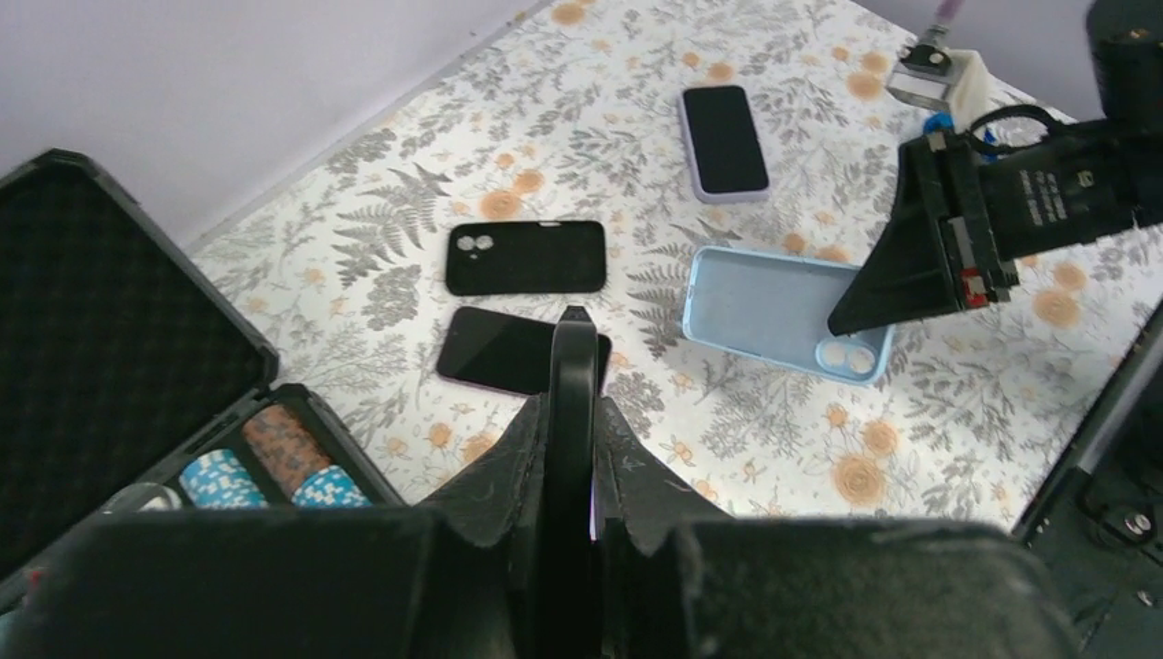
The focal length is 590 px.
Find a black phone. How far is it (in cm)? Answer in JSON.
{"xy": [498, 343], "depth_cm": 52.3}
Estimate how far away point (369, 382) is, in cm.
51.8
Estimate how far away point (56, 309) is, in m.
0.41
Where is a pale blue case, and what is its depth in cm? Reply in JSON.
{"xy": [761, 295], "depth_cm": 40.6}
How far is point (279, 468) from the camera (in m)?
0.42
